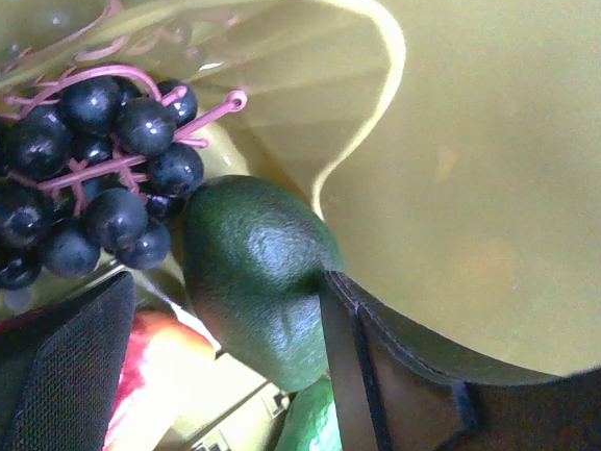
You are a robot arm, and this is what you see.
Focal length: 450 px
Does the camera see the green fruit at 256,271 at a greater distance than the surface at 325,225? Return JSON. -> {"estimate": false}
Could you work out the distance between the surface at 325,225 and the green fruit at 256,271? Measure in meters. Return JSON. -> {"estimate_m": 0.037}
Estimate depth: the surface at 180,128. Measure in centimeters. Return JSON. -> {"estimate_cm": 15.2}
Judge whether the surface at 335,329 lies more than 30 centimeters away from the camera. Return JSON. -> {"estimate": false}
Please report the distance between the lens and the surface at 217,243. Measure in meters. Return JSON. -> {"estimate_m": 0.151}
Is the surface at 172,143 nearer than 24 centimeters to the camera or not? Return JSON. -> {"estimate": true}
